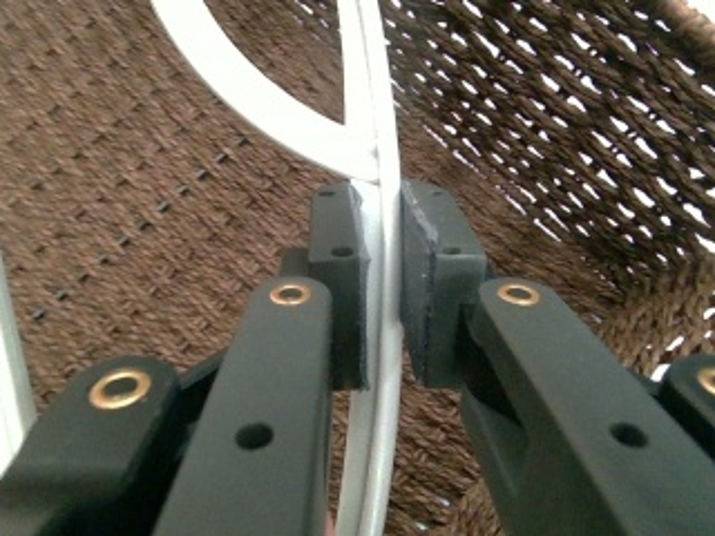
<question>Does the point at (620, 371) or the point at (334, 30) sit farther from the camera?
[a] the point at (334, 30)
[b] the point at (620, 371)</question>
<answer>a</answer>
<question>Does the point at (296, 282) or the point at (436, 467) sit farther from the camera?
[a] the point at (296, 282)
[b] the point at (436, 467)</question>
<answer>b</answer>
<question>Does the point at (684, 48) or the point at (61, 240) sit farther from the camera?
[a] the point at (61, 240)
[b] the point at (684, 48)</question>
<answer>a</answer>
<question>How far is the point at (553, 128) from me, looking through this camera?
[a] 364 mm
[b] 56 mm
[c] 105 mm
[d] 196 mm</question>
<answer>d</answer>
